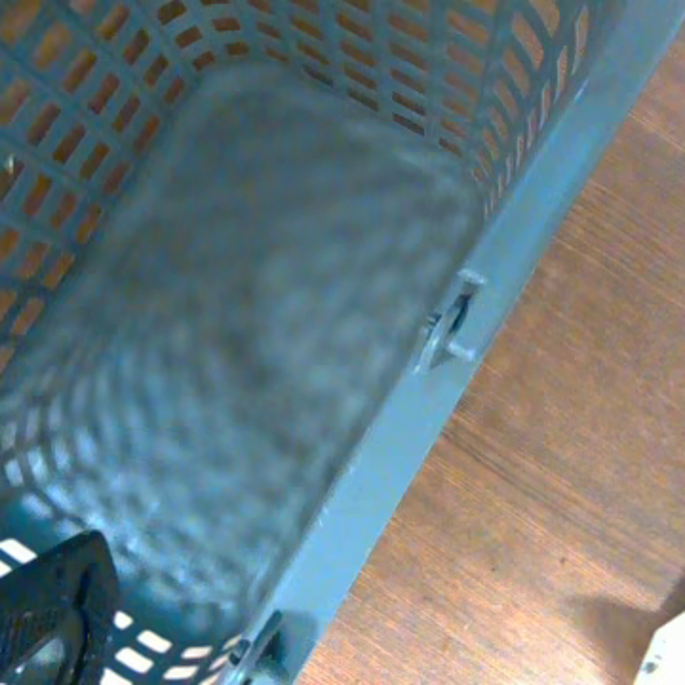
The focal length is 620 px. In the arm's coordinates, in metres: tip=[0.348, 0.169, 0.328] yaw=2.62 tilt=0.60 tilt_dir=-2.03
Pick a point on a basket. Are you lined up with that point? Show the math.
Basket: at (187, 210)
Where the gripper would land if it went straight down: (445, 463)
Offset right in the picture ≈ -0.177 m
Offset up in the picture ≈ 0.172 m
Picture right, in the arm's axes = (cos(yaw), sin(yaw)) = (cos(2.62), sin(2.62)) = (-0.867, 0.498)
Picture up, in the arm's axes = (-sin(yaw), cos(yaw)) = (-0.498, -0.867)
Move = offset right × picture right + offset up × picture up = -0.177 × (-0.867, 0.498) + 0.172 × (-0.498, -0.867) = (0.068, -0.237) m
New position = tip + move = (0.348, 0.169) + (0.068, -0.237) = (0.416, -0.068) m
Length of the move = √(0.068² + (-0.237)²) = 0.247 m
Lined up (within 0.02 m)? 0.247 ≥ 0.02, so no
